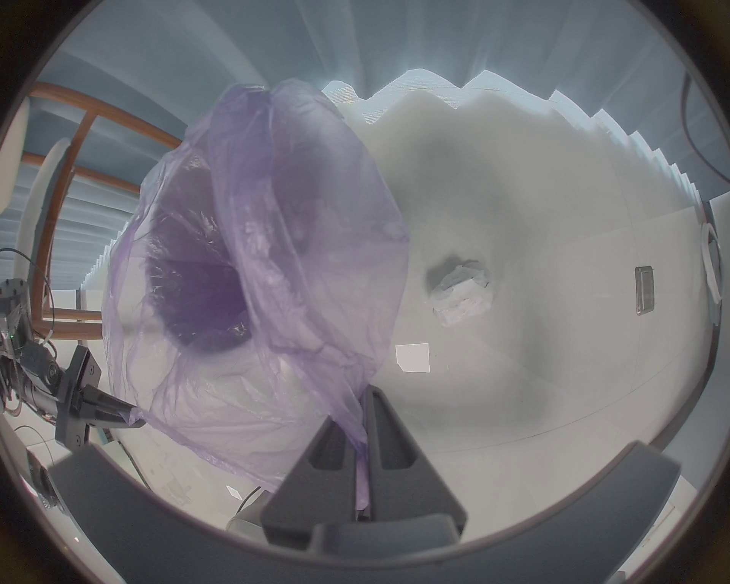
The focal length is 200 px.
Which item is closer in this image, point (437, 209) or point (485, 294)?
point (485, 294)

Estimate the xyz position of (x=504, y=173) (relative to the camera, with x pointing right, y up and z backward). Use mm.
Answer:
(277, 234, -300)

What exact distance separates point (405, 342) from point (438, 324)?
64 mm

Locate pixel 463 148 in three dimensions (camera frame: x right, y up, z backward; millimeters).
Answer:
(201, 291, -315)

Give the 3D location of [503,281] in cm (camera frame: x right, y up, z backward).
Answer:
(24.6, 1.9, -30.2)

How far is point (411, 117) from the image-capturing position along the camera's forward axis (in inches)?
13.19

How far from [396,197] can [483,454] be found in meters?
0.544

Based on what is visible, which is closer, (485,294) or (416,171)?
(485,294)

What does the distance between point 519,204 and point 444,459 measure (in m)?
0.525

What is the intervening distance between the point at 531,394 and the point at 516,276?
232mm

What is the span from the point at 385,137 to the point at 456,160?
0.155 metres

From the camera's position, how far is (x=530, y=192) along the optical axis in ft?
0.949

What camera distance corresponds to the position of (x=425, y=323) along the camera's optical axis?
1.072 feet

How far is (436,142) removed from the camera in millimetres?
325

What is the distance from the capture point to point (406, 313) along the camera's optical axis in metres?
0.333

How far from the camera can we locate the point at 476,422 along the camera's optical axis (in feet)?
0.991

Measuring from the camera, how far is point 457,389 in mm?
312

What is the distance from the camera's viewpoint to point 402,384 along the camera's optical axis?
331 mm

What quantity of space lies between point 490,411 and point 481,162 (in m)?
0.479

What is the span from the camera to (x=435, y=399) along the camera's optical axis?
319mm
